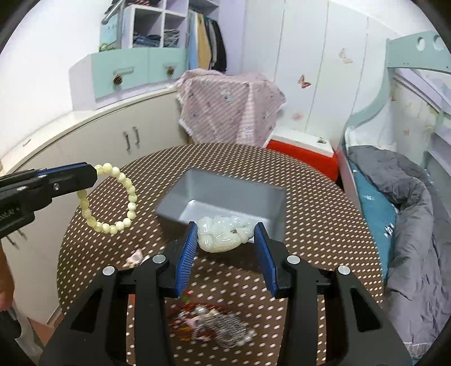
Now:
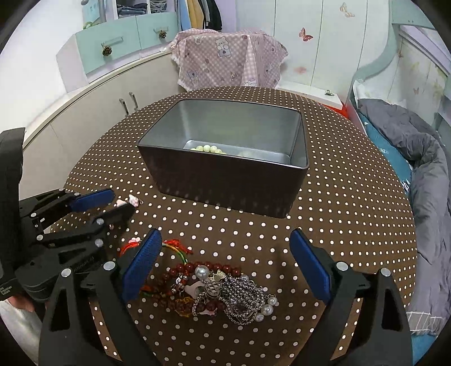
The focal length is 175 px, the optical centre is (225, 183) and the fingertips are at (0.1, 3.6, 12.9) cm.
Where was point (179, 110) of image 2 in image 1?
[187, 179]
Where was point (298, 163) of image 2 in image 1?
[279, 228]
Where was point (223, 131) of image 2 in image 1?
[221, 197]
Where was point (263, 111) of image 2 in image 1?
[255, 188]
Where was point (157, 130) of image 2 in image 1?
[168, 197]
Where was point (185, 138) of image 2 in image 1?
[188, 198]
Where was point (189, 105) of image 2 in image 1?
[195, 176]
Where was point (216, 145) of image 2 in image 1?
[213, 211]
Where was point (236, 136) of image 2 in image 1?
[231, 202]
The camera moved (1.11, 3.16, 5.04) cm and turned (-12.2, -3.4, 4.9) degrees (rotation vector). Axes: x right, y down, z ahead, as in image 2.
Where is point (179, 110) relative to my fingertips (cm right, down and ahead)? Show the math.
Match in image 1: (187, 179)
Lens distortion: too large to triangulate
Estimated depth ≈ 19.2 cm
Right of the camera ≈ -5.5 cm
Down from the camera ≈ -8.8 cm
From the fingertips = (right, down, depth) - fingertips = (-5.5, -8.8, 19.2) - (0.1, 3.6, 12.9) = (-5.6, -12.4, 6.3) cm
Would the fingertips close on that exact spot? no
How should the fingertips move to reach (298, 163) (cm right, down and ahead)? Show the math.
Match in image 1: (279, 228)
Lens distortion: too large to triangulate
Estimated depth ≈ 14.5 cm
Right of the camera ≈ 6.5 cm
Down from the camera ≈ -1.8 cm
From the fingertips = (right, down, depth) - fingertips = (6.5, -1.8, 14.5) - (0.1, 3.6, 12.9) = (6.4, -5.4, 1.6) cm
Would the fingertips close on that exact spot? no
